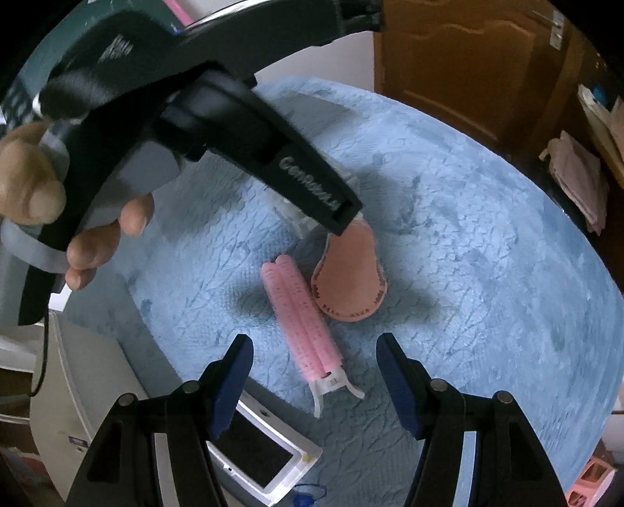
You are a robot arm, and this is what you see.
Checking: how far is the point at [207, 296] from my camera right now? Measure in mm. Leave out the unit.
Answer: 178
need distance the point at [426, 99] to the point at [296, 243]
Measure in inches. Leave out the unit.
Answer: 48
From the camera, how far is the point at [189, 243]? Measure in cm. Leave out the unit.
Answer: 20
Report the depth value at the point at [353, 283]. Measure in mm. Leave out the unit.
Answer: 151
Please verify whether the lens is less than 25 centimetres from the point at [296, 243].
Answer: Yep
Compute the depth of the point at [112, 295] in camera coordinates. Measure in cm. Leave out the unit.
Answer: 20
